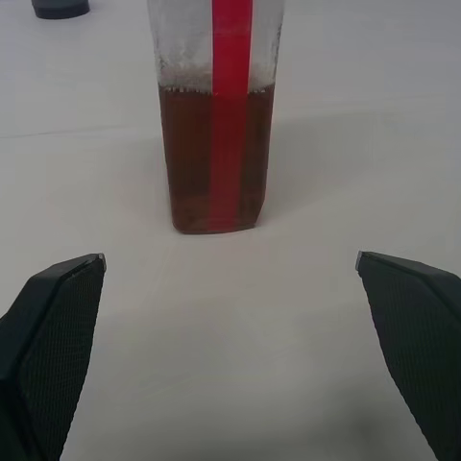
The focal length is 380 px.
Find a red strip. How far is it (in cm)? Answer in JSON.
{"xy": [232, 14], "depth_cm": 11.7}
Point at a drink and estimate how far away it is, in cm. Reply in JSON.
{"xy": [185, 106], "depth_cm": 13.5}
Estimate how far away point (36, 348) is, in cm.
6.2
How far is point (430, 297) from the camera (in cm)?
7.2
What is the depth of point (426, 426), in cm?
7.3
